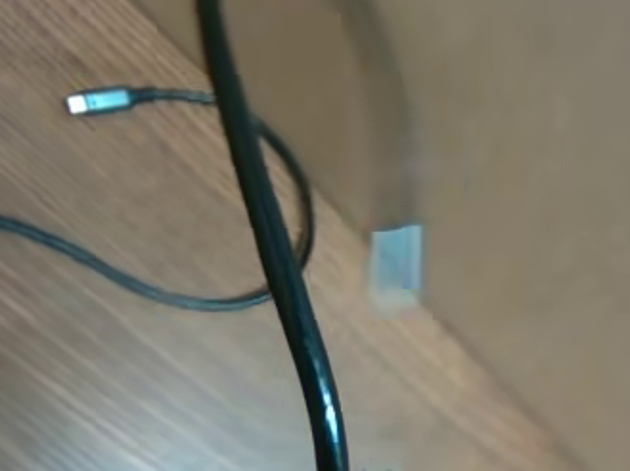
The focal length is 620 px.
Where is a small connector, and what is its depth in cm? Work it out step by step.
Location: (96, 102)
Edge pixels: (65, 105), (134, 97)
Apparent size = √((134 − 65)² + (105 − 97)²) = 69 px
Real size ≈ 3.3 cm
Distance = focal length × real size / apparent size = 620 × 3.3 / 69 = 29.7 cm
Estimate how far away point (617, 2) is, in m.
0.211
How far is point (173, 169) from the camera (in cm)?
31.3
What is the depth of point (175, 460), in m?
0.281
